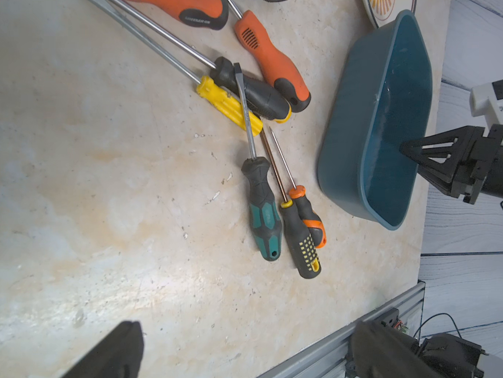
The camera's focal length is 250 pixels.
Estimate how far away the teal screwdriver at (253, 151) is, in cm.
21.5
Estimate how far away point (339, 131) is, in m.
0.296
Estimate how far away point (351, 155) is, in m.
0.271
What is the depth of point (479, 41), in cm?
59.9
